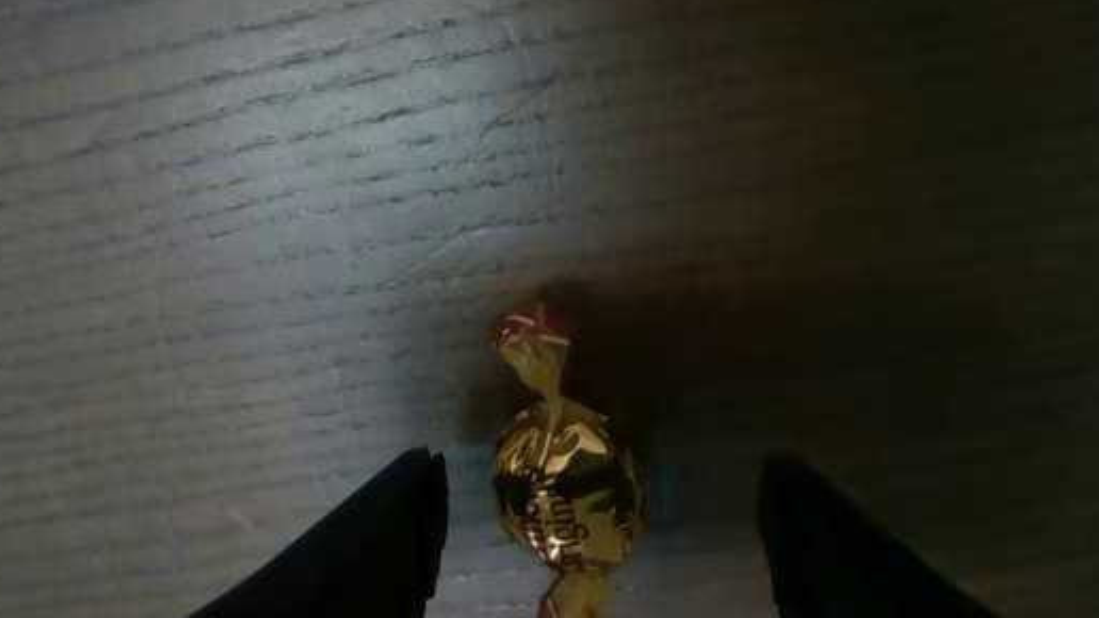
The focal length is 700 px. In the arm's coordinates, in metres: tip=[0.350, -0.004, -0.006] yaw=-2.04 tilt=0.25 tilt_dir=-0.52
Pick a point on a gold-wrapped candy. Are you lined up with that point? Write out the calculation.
Gold-wrapped candy: pixel (565, 482)
Going straight down, the gripper lands at: (614, 455)
Offset right in the picture ≈ -0.006 m
Offset up in the picture ≈ -0.001 m
Picture right, in the arm's axes = (cos(yaw), sin(yaw)) = (cos(-2.04), sin(-2.04)) = (-0.452, -0.892)
Picture up, in the arm's axes = (-sin(yaw), cos(yaw)) = (0.892, -0.452)
Move = offset right * picture right + offset up * picture up = -0.006 * (-0.452, -0.892) + (-0.001) * (0.892, -0.452) = (0.002, 0.006) m
New position = tip + move = (0.350, -0.004) + (0.002, 0.006) = (0.352, 0.002) m
Distance to move = sqrt(0.002^2 + 0.006^2) = 0.006 m
Lined up (within 0.02 m)? 0.006 < 0.02, so yes
